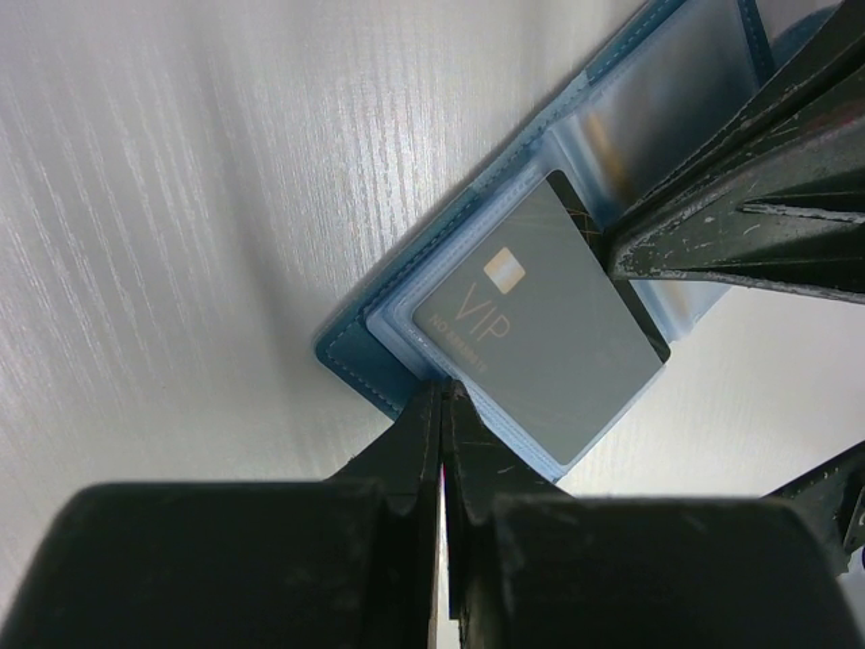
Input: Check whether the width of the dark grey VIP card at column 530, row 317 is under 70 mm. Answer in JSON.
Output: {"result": true}
